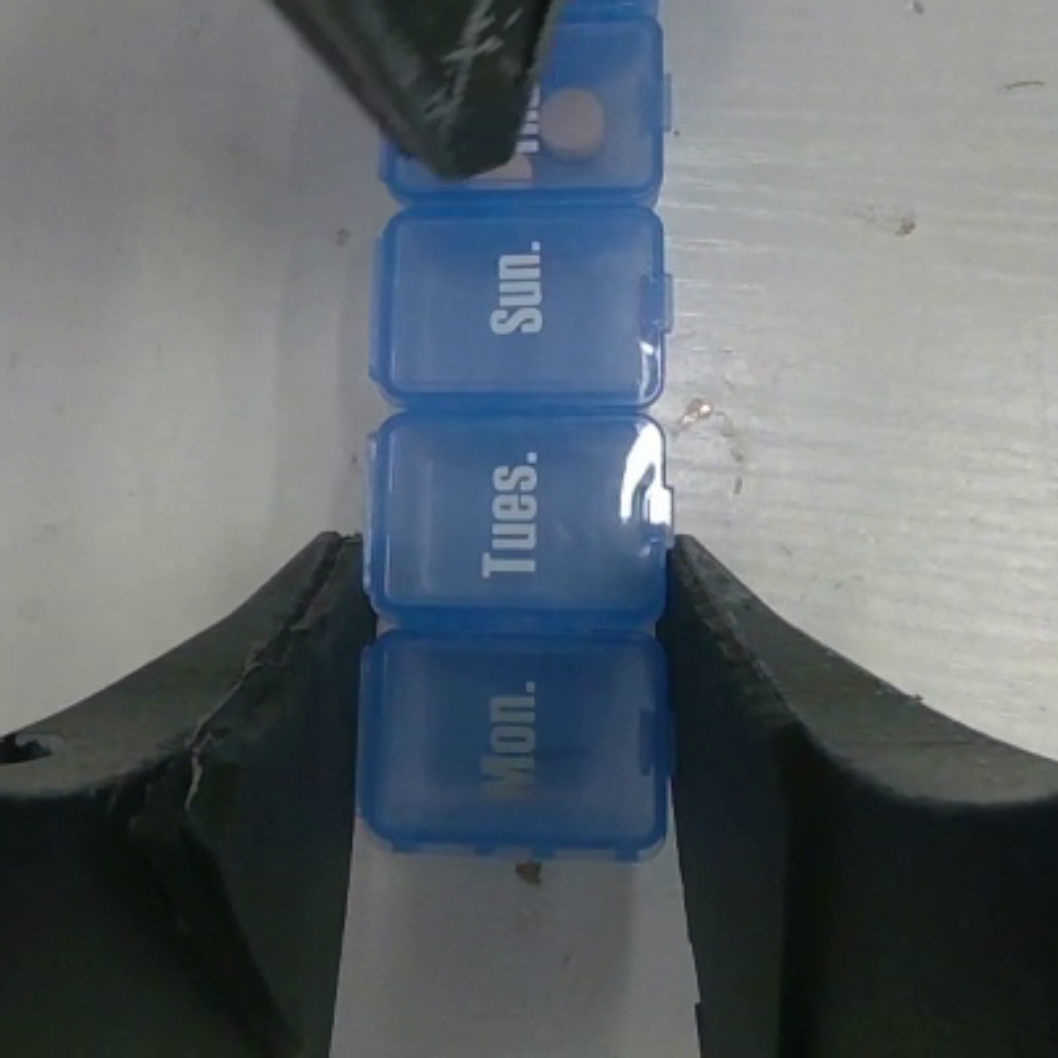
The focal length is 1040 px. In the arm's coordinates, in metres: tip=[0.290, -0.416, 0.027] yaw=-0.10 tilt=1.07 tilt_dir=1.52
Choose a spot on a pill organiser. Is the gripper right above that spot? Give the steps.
Pill organiser: at (525, 740)
Where the gripper would land: (517, 561)
Gap right in the picture ≈ 0.002 m
Gap up in the picture ≈ -0.024 m
Picture right, in the arm's axes = (cos(yaw), sin(yaw)) = (cos(-0.10), sin(-0.10)) = (0.995, -0.100)
Picture up, in the arm's axes = (-sin(yaw), cos(yaw)) = (0.100, 0.995)
Move = gap right × picture right + gap up × picture up = 0.002 × (0.995, -0.100) + (-0.024) × (0.100, 0.995) = (0.000, -0.024) m
New position = tip + move = (0.290, -0.416) + (0.000, -0.024) = (0.290, -0.440) m
Length of the move = √(0.000² + (-0.024)²) = 0.024 m
Lined up (within 0.02 m)? 0.024 ≥ 0.02, so no
